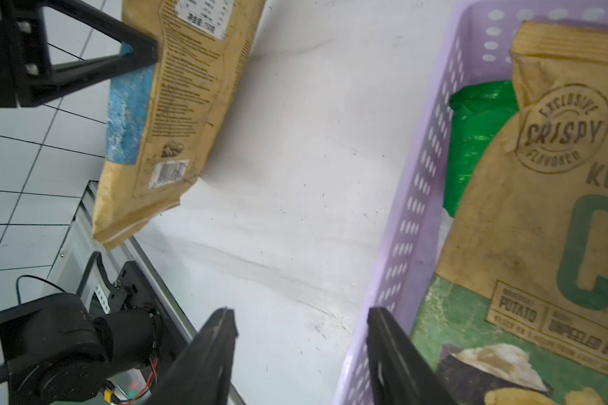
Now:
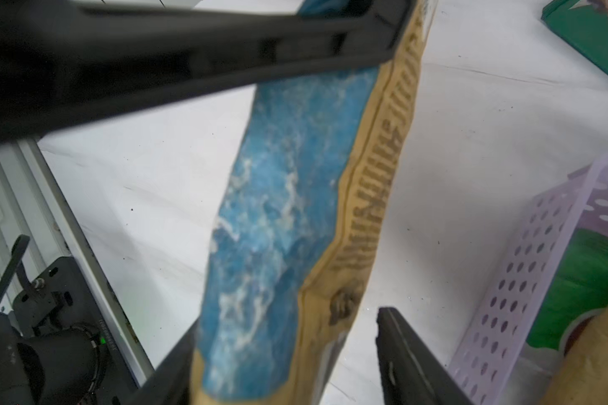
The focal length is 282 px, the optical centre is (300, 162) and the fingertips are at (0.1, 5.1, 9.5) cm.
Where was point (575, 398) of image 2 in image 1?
[461, 245]
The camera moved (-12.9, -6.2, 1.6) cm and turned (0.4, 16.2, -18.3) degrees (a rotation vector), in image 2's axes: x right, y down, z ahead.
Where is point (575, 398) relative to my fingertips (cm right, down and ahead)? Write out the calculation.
Same point in image 1: (461, 245)
Lens distortion: small
With the camera's turn undone = (461, 245) rotated by (-0.4, -16.2, 18.3) degrees = (339, 269)
Disparity in x = 339 - 575 = -236 px
Pixels from centre = 339 - 300 = 39 px
Depth = (focal length * move right - pixels from centre * move ahead) / disparity = (282 * (-12.9) - 39 * 1.6) / (-236) = (-3637.8 - 62.4) / (-236) = -3700.2 / (-236) = 15.7 cm
Right of the camera ~ 15.4 cm
Down from the camera ~ 12.3 cm
From the fingertips = (right, down, depth) - fingertips = (15.4, 12.3, 15.7) - (0.1, 5.1, 9.5) = (15.3, 7.2, 6.2) cm
Would the fingertips close on that exact spot? no
